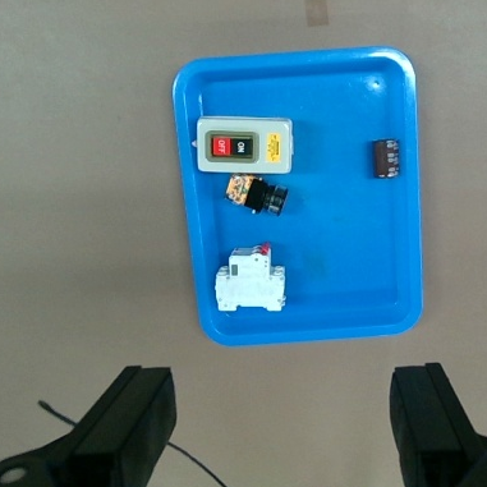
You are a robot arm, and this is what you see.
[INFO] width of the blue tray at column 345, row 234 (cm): 26
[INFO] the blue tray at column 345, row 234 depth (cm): 60
